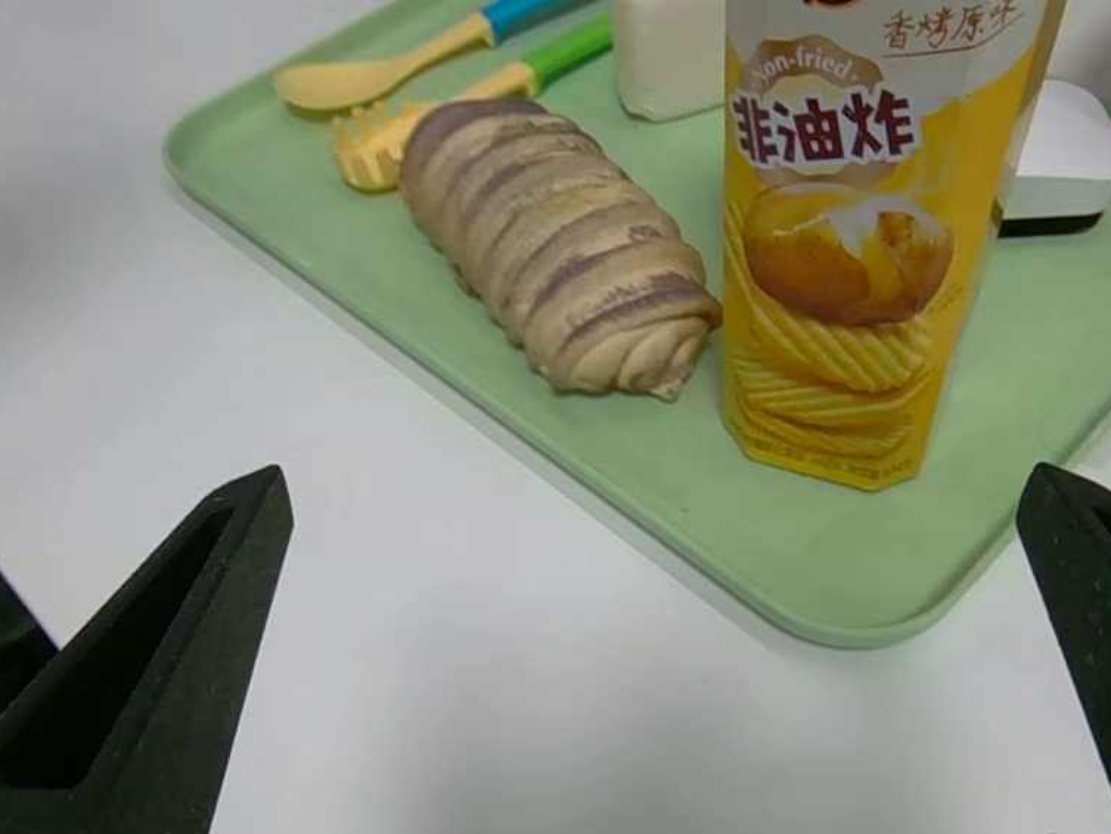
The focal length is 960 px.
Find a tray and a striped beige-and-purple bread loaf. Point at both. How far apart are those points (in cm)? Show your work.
Tray: pixel (852, 563), depth ≈ 27.4 cm
Striped beige-and-purple bread loaf: pixel (556, 238), depth ≈ 30.2 cm
Gap across the image ≈ 13.2 cm
Depth gap = 30.2 - 27.4 = 2.8 cm
Total distance = sqrt(gap across the image^2 + depth gap^2) = sqrt(13.2^2 + 2.8^2) = 13.5 cm
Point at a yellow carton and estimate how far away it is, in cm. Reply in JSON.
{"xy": [878, 86], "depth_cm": 18.5}
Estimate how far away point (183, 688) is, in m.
0.093
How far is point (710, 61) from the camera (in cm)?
39.6
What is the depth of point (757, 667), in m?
0.258
